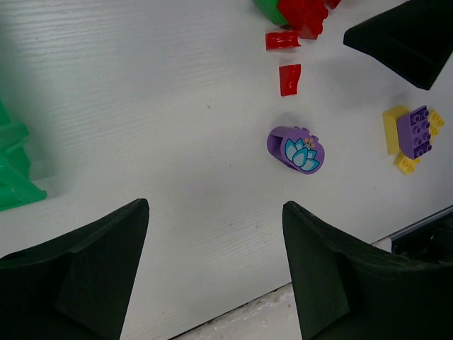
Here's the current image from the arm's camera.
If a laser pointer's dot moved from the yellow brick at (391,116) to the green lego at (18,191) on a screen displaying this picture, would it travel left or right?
left
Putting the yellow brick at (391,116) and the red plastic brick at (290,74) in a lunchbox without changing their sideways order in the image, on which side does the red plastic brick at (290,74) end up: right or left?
left
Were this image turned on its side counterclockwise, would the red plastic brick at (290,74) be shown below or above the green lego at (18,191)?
above
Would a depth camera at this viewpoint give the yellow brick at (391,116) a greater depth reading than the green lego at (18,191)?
yes
